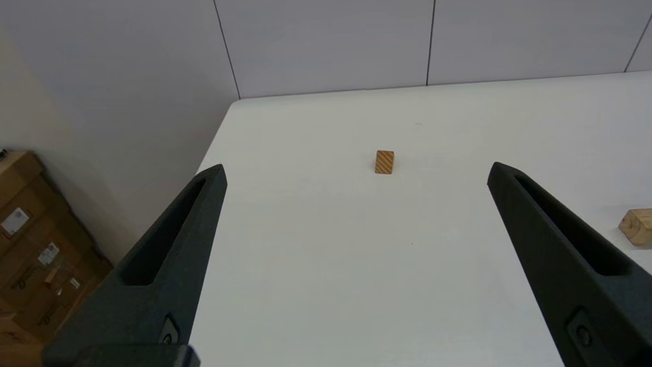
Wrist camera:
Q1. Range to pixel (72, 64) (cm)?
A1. Estimated at 73.3 centimetres.

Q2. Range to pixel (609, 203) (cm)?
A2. Estimated at 43.2 centimetres.

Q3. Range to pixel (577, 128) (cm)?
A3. Estimated at 57.0 centimetres.

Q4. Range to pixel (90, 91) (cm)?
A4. Estimated at 77.3 centimetres.

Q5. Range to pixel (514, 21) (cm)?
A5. Estimated at 65.6 centimetres.

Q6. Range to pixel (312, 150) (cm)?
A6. Estimated at 57.8 centimetres.

